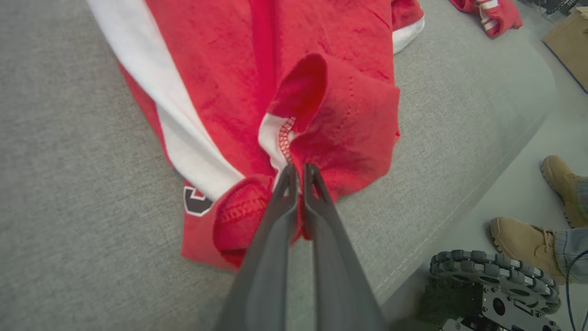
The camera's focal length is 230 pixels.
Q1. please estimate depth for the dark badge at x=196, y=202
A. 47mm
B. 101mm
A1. B

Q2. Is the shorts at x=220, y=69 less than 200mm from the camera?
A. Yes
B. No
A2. A

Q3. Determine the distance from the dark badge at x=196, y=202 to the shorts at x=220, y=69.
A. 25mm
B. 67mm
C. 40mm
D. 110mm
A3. B

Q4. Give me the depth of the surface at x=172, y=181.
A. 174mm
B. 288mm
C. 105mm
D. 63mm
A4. C

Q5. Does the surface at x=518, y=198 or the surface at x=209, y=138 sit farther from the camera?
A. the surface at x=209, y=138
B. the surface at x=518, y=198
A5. B

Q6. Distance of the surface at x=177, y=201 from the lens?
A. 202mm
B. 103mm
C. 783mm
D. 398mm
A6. B

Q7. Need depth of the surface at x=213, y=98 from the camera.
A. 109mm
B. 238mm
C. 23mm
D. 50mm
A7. A

